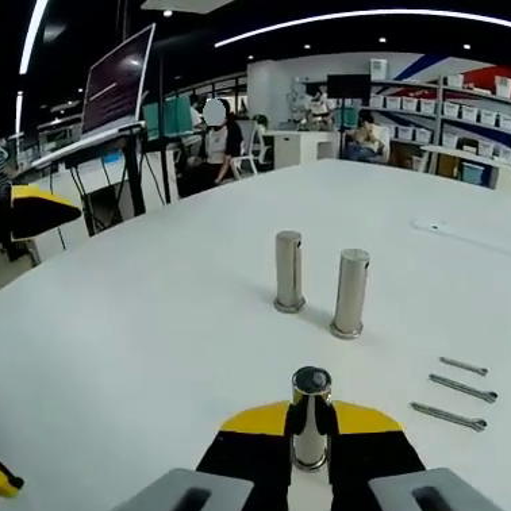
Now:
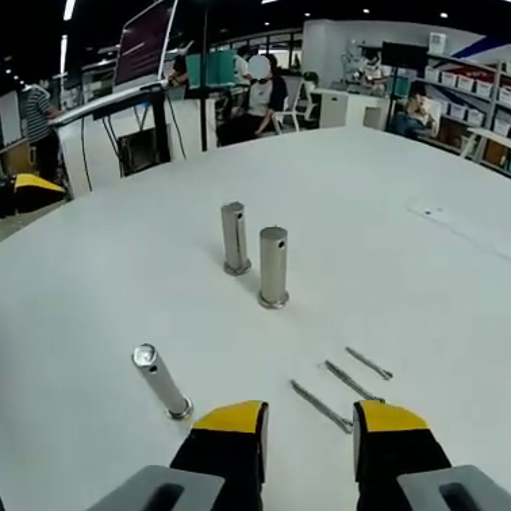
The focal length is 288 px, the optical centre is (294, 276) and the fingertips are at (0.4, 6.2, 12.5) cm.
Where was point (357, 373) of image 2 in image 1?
[461, 377]
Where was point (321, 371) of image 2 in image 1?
[429, 385]
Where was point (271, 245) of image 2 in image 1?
[354, 267]
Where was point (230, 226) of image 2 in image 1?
[286, 257]
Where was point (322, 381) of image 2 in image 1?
[434, 393]
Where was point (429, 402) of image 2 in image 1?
out of view
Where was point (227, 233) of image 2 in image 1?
[281, 265]
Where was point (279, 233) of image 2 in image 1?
[361, 254]
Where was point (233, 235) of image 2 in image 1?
[289, 267]
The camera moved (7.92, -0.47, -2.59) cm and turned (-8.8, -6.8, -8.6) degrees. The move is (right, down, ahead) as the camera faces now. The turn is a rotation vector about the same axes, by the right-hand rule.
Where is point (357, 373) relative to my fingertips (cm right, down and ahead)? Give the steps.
Match in image 1: (461, 377)
Lens distortion: too large to triangulate
Estimated depth ≈ 18.7 cm
Right of the camera ≈ 4.4 cm
Down from the camera ≈ 6.6 cm
Offset = (right, down, depth) - fingertips = (4.4, 6.6, 18.7) - (0.4, 6.2, 12.5) = (4.0, 0.4, 6.2) cm
Between the fingers? no
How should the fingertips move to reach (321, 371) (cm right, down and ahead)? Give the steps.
Match in image 1: (429, 385)
Lens distortion: too large to triangulate
Estimated depth ≈ 18.8 cm
Right of the camera ≈ 1.8 cm
Down from the camera ≈ 6.4 cm
Offset = (right, down, depth) - fingertips = (1.8, 6.4, 18.8) - (0.4, 6.2, 12.5) = (1.4, 0.2, 6.3) cm
Between the fingers? no
